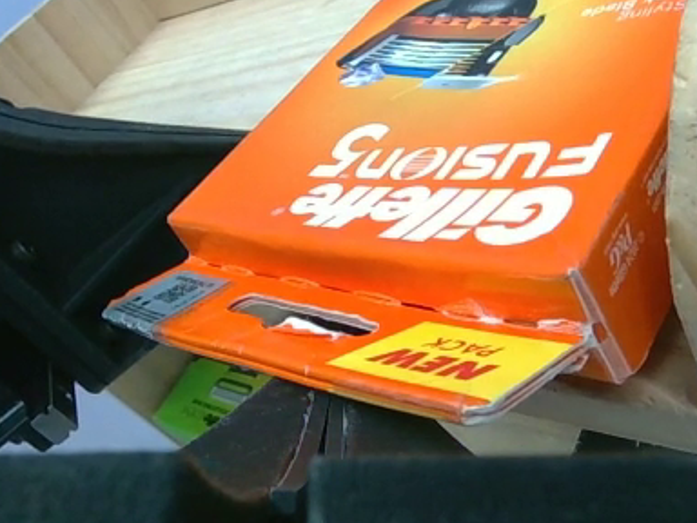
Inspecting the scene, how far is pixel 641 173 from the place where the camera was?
3.69 inches

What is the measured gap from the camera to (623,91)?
0.106m

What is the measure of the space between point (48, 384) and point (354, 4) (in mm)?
196

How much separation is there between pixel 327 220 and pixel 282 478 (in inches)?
2.20

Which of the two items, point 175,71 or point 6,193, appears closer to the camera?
point 6,193

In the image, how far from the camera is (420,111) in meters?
0.131

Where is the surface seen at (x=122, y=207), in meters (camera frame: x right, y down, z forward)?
(-0.058, -0.014, 0.184)

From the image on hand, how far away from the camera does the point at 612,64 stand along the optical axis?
112 millimetres

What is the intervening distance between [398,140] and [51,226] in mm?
97

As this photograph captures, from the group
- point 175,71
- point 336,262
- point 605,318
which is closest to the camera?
point 605,318

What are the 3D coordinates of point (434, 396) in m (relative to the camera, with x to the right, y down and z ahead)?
(0.010, 0.016, 0.085)

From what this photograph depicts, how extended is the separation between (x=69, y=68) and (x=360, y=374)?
36.8cm

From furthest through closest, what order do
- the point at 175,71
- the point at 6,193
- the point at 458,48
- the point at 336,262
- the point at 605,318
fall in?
the point at 175,71 > the point at 6,193 > the point at 458,48 > the point at 336,262 > the point at 605,318

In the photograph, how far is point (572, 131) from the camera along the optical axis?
0.345 ft

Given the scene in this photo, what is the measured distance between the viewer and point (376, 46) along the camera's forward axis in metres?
0.160

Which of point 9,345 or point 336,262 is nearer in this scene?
point 336,262

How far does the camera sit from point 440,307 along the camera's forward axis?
0.105 metres

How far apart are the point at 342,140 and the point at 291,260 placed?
0.028 meters

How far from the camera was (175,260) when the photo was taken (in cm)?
19.3

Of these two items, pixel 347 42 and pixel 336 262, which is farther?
pixel 347 42

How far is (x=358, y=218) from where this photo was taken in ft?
0.379

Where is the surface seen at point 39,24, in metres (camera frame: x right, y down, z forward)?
(-0.170, -0.130, 0.390)

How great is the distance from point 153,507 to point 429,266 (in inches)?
2.74
